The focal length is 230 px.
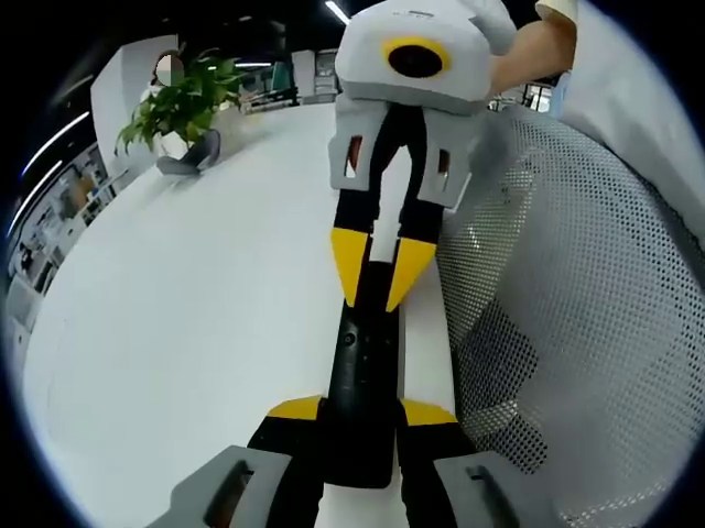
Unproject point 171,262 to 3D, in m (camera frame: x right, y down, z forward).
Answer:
(-0.230, -0.025, 0.204)

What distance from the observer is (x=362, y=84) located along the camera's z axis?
9.1cm

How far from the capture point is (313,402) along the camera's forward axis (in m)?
0.10

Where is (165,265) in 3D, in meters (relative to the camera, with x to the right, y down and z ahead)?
(-0.238, -0.022, 0.201)

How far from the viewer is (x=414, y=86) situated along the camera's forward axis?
8.8 cm

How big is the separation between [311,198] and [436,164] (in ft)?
0.63

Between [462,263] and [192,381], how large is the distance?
251 mm

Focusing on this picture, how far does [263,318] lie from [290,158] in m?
0.34

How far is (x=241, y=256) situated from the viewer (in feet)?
0.68

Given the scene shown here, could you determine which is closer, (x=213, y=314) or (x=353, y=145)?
(x=353, y=145)

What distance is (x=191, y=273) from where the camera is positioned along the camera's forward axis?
0.19m

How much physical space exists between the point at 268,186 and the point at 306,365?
0.28 m

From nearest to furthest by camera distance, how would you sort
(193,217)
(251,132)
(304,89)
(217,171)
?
(193,217) < (217,171) < (251,132) < (304,89)

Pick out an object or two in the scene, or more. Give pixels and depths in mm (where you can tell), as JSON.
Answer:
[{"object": "potted plant", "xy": [176, 101]}, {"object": "white table", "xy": [187, 319], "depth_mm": 158}, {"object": "slim black remote control", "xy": [361, 380], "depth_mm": 124}]

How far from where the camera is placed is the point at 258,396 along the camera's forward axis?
125 millimetres

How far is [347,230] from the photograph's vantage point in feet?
0.43

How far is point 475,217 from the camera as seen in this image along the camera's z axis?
7.95 inches

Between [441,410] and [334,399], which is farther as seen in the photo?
[334,399]
